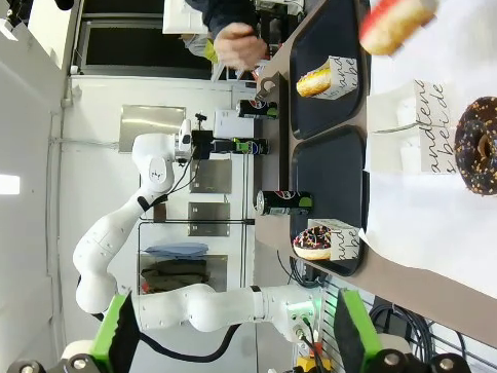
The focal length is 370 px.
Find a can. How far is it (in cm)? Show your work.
Pixel: (270, 201)
Opposite edges: (256, 202), (312, 202)
Apparent span = 312 - 256 = 56 px
True span ≈ 12.5 cm
Depth = focal length × true span / apparent span = 370 × 12.5 / 56 = 82.6 cm
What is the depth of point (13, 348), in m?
2.931
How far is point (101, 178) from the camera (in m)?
4.237
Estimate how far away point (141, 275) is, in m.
4.012
